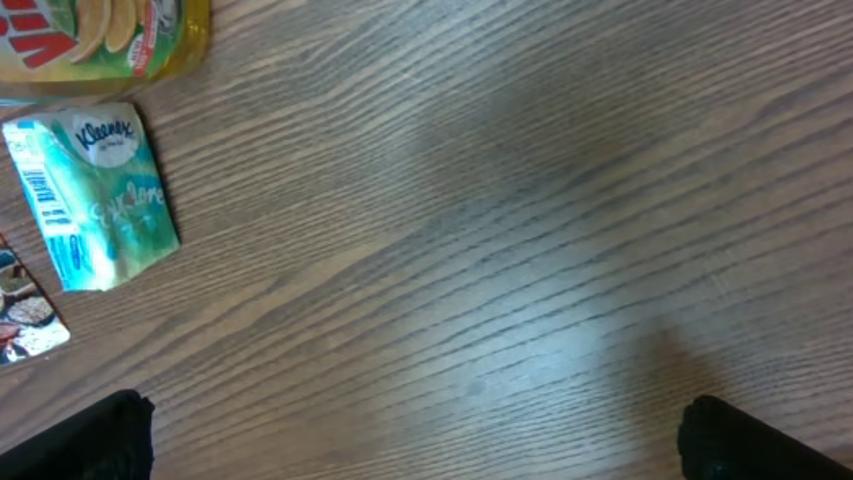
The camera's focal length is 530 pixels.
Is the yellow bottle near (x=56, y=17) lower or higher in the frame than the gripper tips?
Higher

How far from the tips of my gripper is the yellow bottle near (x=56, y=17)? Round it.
About 16 cm

